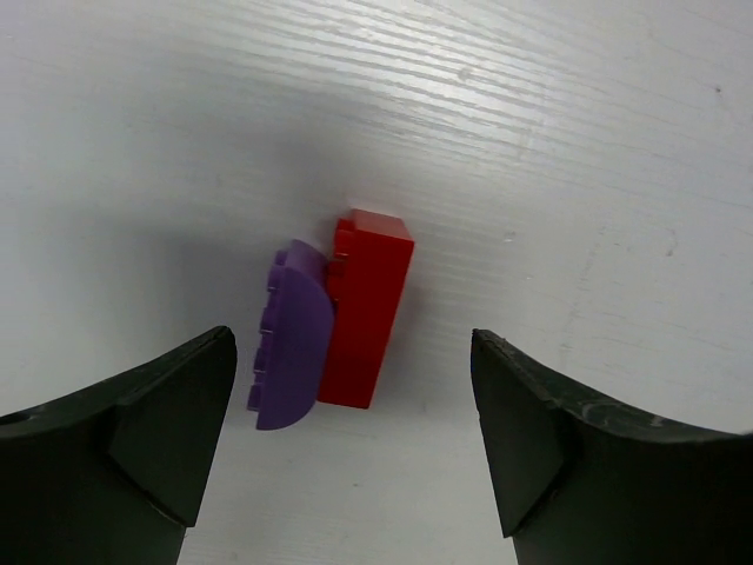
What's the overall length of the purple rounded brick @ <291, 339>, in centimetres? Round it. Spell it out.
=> seven centimetres
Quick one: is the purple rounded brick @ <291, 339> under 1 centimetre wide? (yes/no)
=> no
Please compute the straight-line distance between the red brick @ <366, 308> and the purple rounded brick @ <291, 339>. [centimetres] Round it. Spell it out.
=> three centimetres
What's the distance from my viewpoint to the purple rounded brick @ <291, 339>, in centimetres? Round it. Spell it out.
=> fifteen centimetres
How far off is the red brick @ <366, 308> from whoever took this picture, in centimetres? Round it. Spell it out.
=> fifteen centimetres
